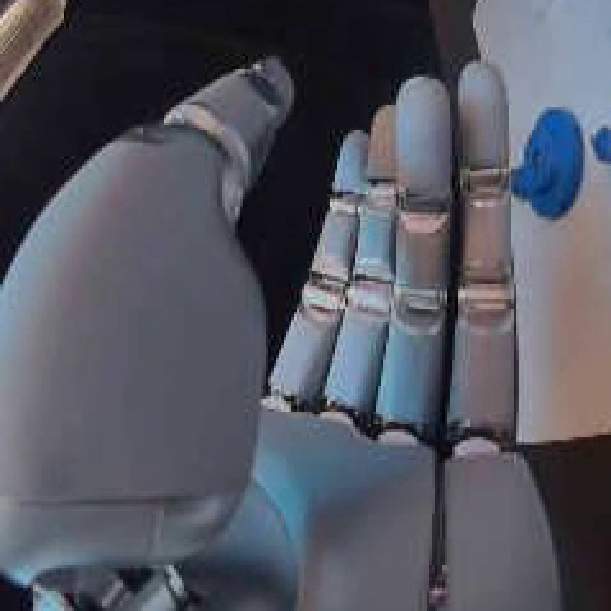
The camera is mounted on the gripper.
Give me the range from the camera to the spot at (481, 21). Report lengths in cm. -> It's roughly 29.3 centimetres from the lens.
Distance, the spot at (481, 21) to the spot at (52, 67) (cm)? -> Best guess: 126.6 centimetres.
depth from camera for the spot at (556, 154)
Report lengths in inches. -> Its depth is about 7.3 inches.
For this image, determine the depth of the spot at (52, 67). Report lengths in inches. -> Roughly 33.6 inches from the viewpoint.
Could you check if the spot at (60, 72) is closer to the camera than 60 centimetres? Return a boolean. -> false
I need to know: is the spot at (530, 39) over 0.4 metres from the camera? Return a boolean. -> false
